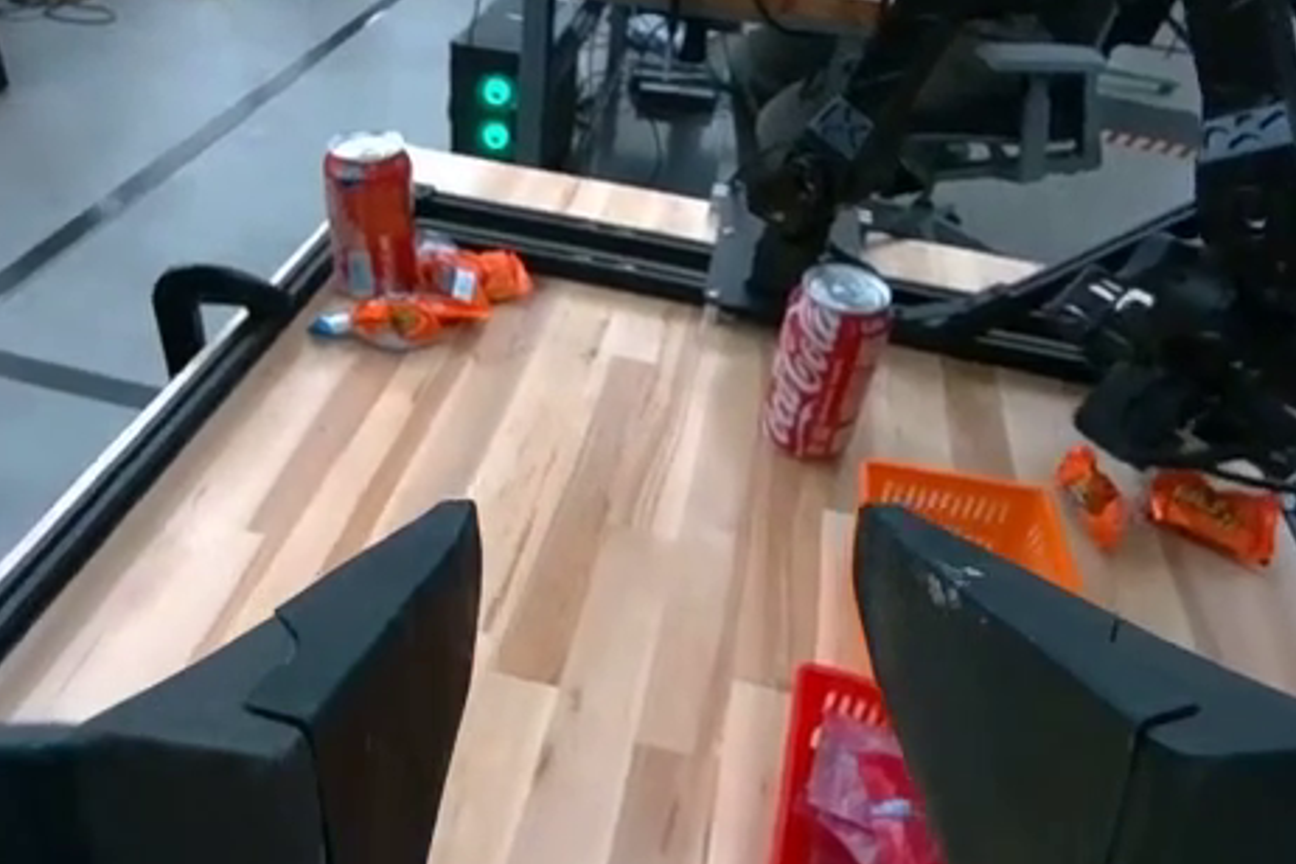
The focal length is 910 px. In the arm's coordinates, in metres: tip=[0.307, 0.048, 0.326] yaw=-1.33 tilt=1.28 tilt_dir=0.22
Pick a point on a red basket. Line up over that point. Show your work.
Red basket: pixel (828, 694)
Going straight down, the gripper lands: below the picture
Error right in the picture: about 0.120 m
Error up in the picture: about 0.185 m
Picture right, in the arm's axes = (cos(yaw), sin(yaw)) = (cos(-1.33), sin(-1.33)) = (0.238, -0.971)
Picture up, in the arm's axes = (-sin(yaw), cos(yaw)) = (0.971, 0.238)
Move = error right * picture right + error up * picture up = 0.120 * (0.238, -0.971) + 0.185 * (0.971, 0.238) = (0.208, -0.072) m
New position = tip + move = (0.307, 0.048) + (0.208, -0.072) = (0.515, -0.024) m
Length of the move = sqrt(0.208^2 + (-0.072)^2) = 0.220 m
Lined up to begin with (within 0.02 m)? 0.220 >= 0.02, so no
